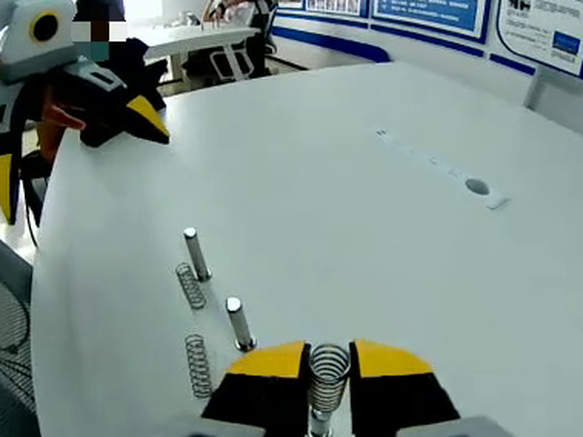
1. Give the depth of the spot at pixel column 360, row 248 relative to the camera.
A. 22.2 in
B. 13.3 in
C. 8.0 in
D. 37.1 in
B. 13.3 in
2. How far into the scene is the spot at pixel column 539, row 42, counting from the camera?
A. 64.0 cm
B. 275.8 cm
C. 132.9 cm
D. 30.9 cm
C. 132.9 cm
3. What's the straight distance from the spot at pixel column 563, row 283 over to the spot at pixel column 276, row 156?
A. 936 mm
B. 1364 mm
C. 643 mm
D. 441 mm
D. 441 mm
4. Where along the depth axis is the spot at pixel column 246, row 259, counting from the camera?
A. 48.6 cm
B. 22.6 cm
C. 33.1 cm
C. 33.1 cm
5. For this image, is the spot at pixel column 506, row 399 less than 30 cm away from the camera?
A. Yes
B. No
A. Yes
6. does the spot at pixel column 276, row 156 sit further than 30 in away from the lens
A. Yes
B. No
B. No
